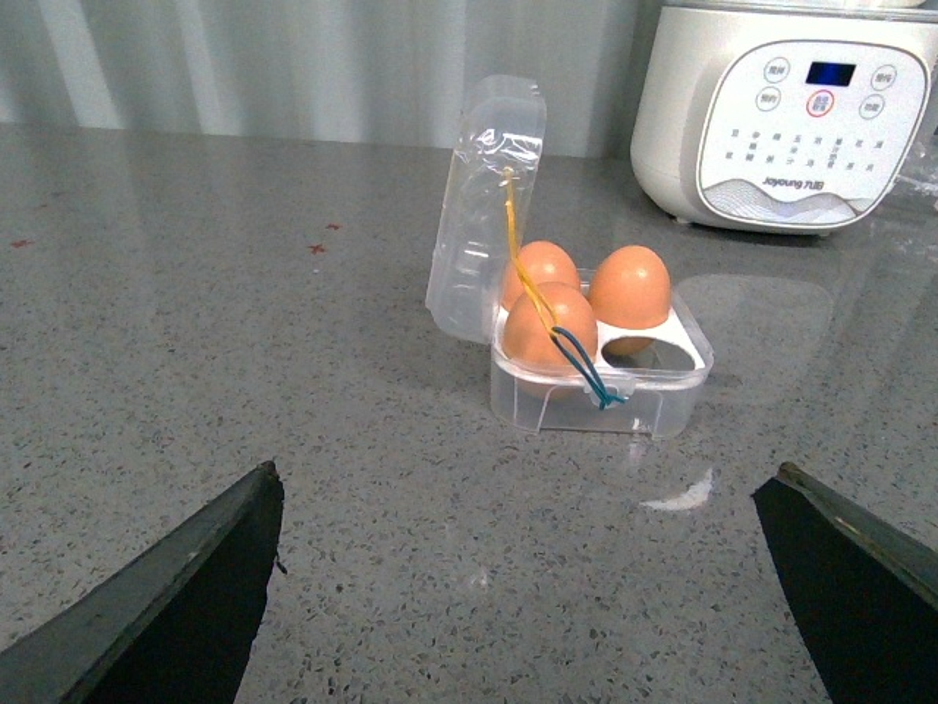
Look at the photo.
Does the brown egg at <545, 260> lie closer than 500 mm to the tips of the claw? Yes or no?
yes
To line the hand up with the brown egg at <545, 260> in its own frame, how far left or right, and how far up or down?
30 mm right; 32 mm down
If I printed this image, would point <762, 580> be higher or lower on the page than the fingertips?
lower
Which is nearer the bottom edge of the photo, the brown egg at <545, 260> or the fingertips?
the fingertips
